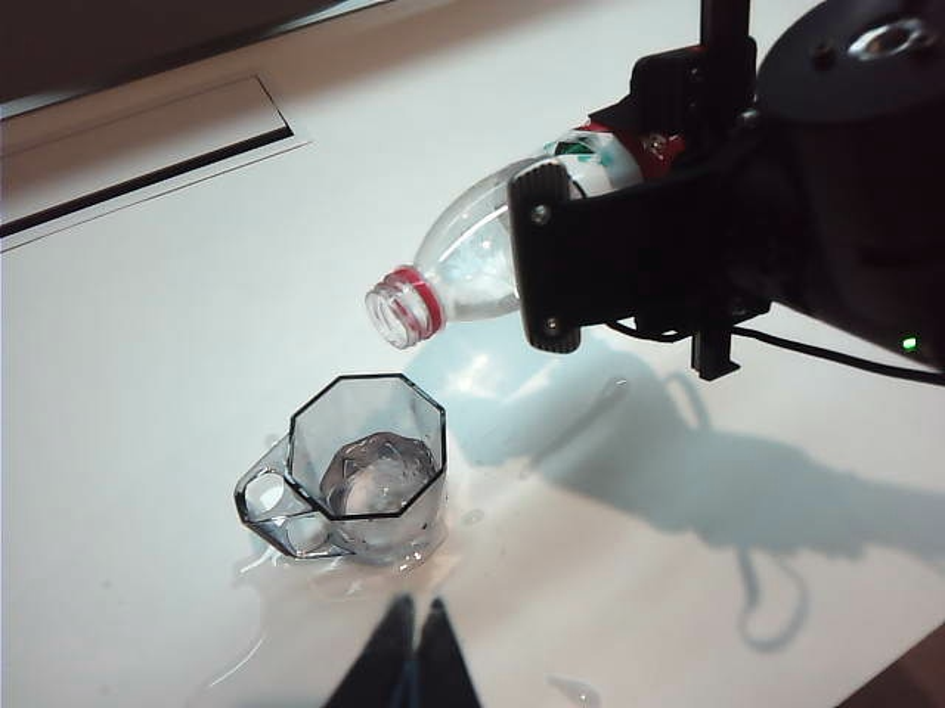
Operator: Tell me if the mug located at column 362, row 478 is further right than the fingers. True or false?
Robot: False.
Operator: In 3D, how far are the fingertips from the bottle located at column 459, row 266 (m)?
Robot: 0.194
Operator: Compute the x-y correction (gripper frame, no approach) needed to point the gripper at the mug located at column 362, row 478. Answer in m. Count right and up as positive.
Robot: -0.069, -0.186
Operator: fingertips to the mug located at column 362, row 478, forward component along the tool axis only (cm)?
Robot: 25.8
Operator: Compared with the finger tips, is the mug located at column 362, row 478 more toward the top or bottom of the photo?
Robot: Top.
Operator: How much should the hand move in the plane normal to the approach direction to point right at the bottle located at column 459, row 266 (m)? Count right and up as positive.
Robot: -0.003, -0.021
